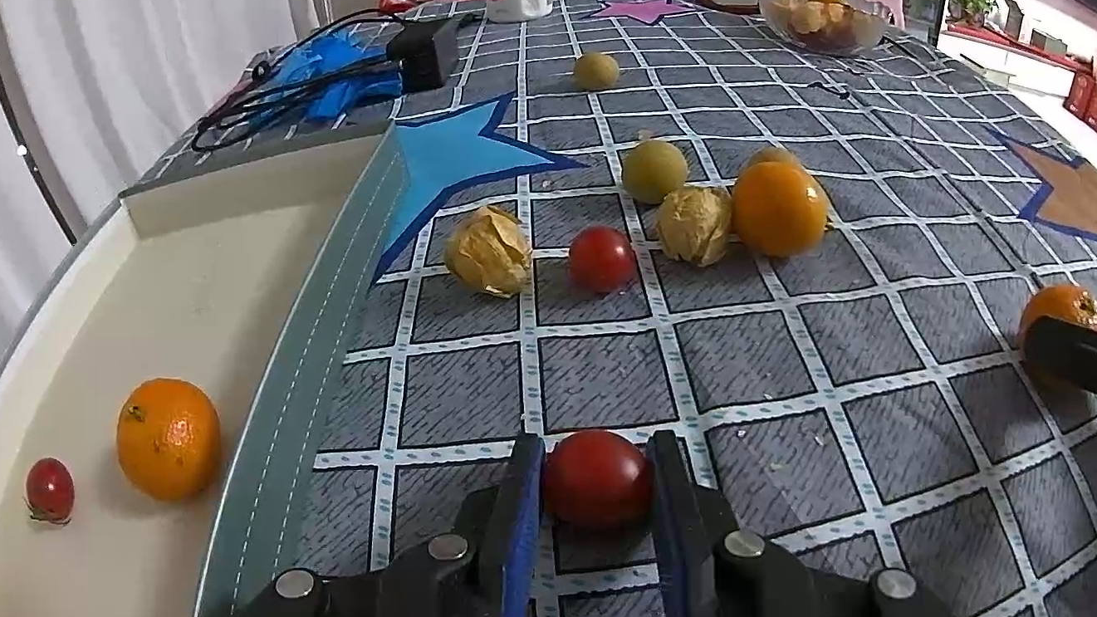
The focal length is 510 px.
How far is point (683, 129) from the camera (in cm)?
25.3
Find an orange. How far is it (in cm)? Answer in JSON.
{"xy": [779, 203], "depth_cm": 16.3}
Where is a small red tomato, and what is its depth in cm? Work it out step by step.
Position in the image: (604, 262)
Opposite edges: (602, 226), (602, 293)
Size in pixels = 293 - 226 = 67 px
Physical size ≈ 2.2 cm
Depth = focal length × physical size / size in pixels = 510 × 2.2 / 67 = 16.7 cm
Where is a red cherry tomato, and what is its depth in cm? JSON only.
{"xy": [595, 476], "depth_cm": 10.5}
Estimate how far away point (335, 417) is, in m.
0.14
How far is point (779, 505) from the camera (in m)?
0.12
